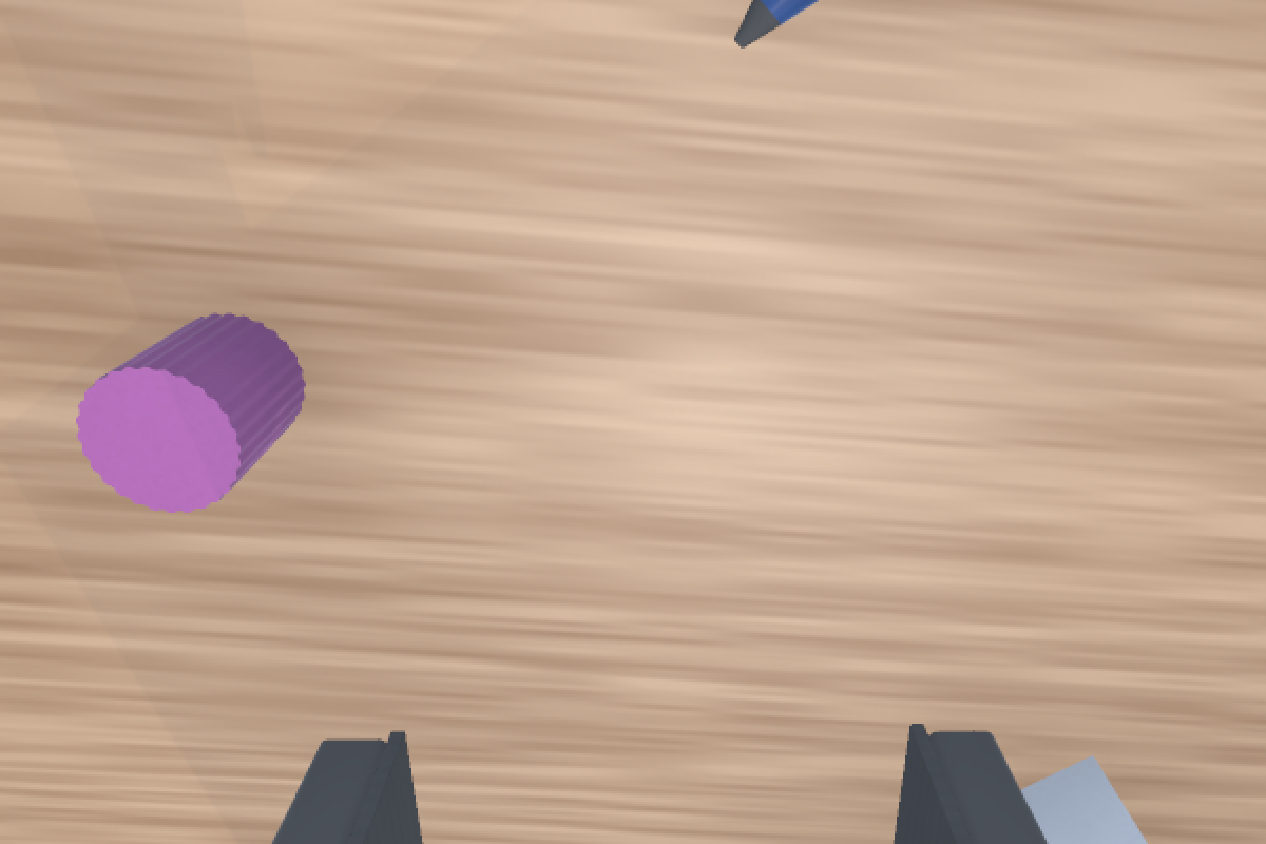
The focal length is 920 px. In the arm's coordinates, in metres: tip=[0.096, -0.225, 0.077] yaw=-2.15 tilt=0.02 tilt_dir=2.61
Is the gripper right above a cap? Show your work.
Cap: pixel (190, 412)
Where the gripper would land: (658, 657)
Gap right in the picture ≈ -0.050 m
Gap up in the picture ≈ 0.050 m
Picture right, in the arm's axes = (cos(yaw), sin(yaw)) = (cos(-2.15), sin(-2.15)) = (-0.547, -0.837)
Picture up, in the arm's axes = (-sin(yaw), cos(yaw)) = (0.837, -0.547)
Move = gap right × picture right + gap up × picture up = -0.050 × (-0.547, -0.837) + 0.050 × (0.837, -0.547) = (0.069, 0.014) m
New position = tip + move = (0.096, -0.225) + (0.069, 0.014) = (0.165, -0.211) m
Distance to move = √(0.069² + 0.014²) = 0.070 m
Lined up (within 0.02 m)? 0.070 ≥ 0.02, so no
